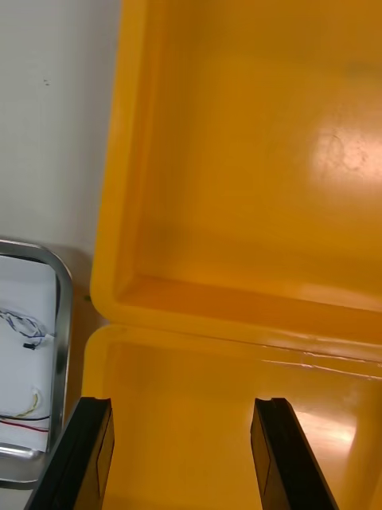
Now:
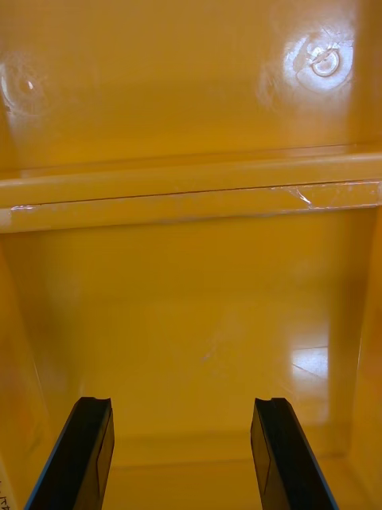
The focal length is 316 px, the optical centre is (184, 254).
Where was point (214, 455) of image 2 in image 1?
out of view
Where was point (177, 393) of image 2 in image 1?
[224, 476]
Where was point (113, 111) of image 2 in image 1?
[248, 257]
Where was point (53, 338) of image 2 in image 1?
[138, 410]
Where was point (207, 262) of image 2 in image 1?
[282, 379]
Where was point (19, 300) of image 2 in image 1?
[121, 374]
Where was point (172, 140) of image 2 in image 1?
[285, 286]
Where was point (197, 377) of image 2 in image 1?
[245, 466]
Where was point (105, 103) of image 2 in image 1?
[244, 250]
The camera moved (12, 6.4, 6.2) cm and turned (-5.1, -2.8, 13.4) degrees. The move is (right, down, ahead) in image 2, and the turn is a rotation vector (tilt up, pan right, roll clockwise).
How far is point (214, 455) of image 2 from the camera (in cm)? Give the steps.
Same point in image 1: out of view, so can't triangulate
Depth by eye ≈ 32.2 cm
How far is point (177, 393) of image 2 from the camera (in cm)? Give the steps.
Same point in image 1: (224, 476)
Lens distortion: small
Without the rotation = (224, 476) rotated by (5.1, 2.8, -13.4) degrees = (282, 423)
Disparity in x = 282 - 177 = 105 px
Pixels from centre = 282 - 184 = 98 px
Depth = (focal length · move right - pixels from centre · move ahead) / disparity = (316 · 12 - 98 · 6.2) / 105 = (3792 - 607.6) / 105 = 3184.4 / 105 = 30.3 cm
